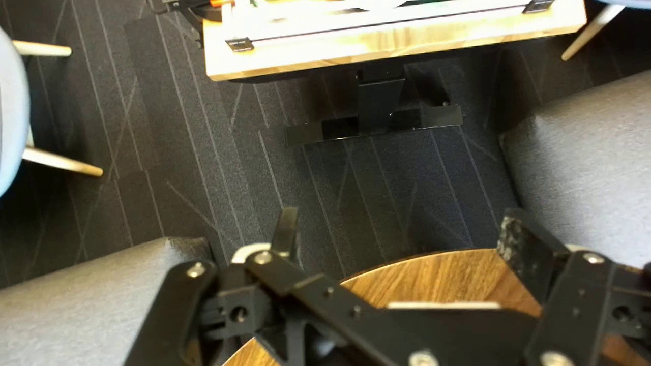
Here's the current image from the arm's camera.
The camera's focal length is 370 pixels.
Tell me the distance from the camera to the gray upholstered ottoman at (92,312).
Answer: Around 1.070 m.
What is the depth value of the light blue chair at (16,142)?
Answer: Around 1.073 m.
